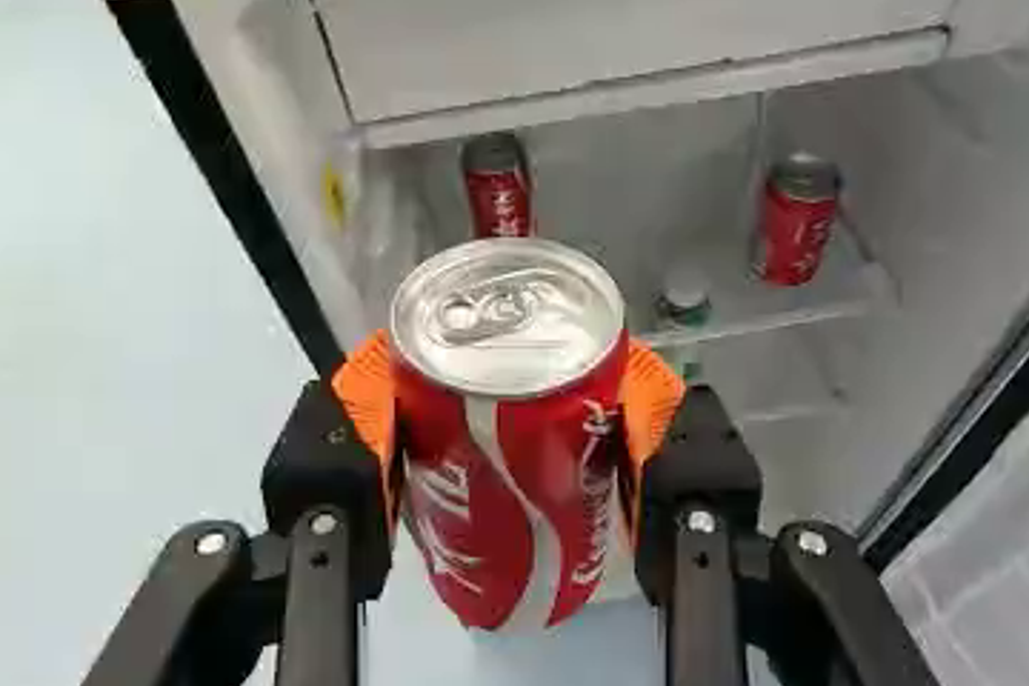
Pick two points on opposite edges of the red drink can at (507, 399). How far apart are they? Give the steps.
True size ≈ 12.4 cm
Endpoints: (507, 238), (507, 624)
Size in the image = 624 - 238 = 386 px
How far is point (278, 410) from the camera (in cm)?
102.4
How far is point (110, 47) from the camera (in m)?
1.82
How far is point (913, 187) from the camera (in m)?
0.52
